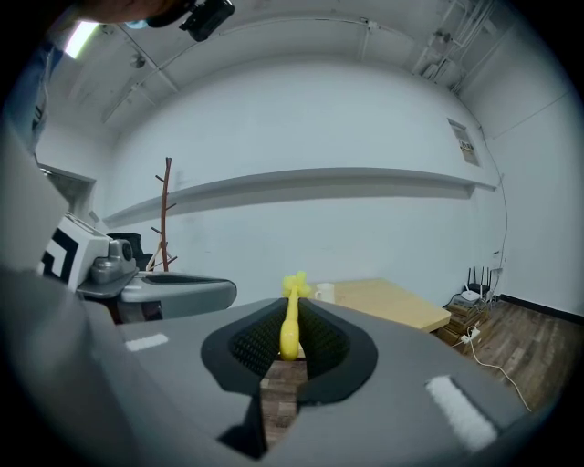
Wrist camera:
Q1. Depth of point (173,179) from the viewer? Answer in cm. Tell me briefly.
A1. Measured from the camera, point (173,179) is 87.8 cm away.

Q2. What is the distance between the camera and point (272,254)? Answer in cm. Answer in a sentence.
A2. From the viewpoint of this photo, point (272,254) is 95.0 cm away.

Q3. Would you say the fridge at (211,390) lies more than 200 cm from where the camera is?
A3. This photo doesn't show any fridge.

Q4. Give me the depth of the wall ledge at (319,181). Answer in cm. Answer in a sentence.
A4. The distance from the camera to the wall ledge at (319,181) comes out to 94.1 cm.

